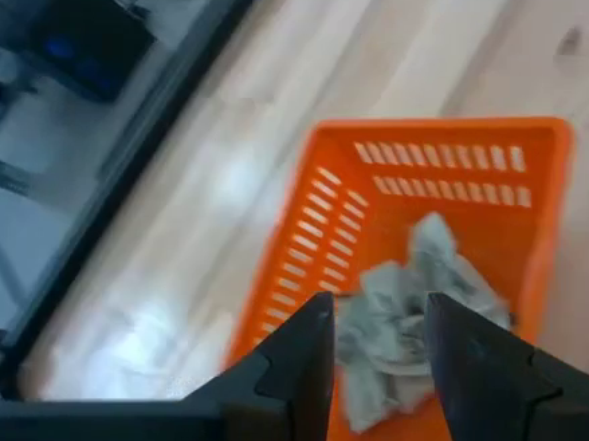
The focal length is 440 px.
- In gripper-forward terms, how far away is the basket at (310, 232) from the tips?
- around 0.096 m
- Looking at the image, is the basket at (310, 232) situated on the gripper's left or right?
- left
